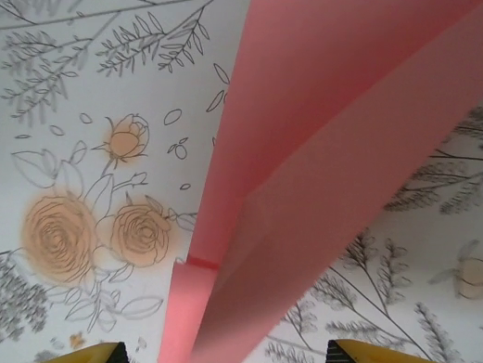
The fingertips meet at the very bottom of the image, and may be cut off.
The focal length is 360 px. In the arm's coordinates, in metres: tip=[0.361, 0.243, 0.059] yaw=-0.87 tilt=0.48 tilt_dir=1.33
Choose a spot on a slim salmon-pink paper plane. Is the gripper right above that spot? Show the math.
Slim salmon-pink paper plane: pixel (349, 85)
Going straight down, the gripper lands at: (262, 306)
Error right in the image ~ 0.032 m
Error up in the image ~ 0.079 m
Image right, in the arm's axes = (cos(yaw), sin(yaw)) = (cos(-0.87), sin(-0.87)) = (0.645, -0.764)
Image up, in the arm's axes = (-sin(yaw), cos(yaw)) = (0.764, 0.645)
Move = error right * image right + error up * image up = 0.032 * (0.645, -0.764) + 0.079 * (0.764, 0.645) = (0.081, 0.027) m
Target = tip + move = (0.361, 0.243) + (0.081, 0.027) = (0.442, 0.270) m
Length of the move = sqrt(0.081**2 + 0.027**2) = 0.085 m
Lined up (within 0.02 m)? 0.085 >= 0.02, so no
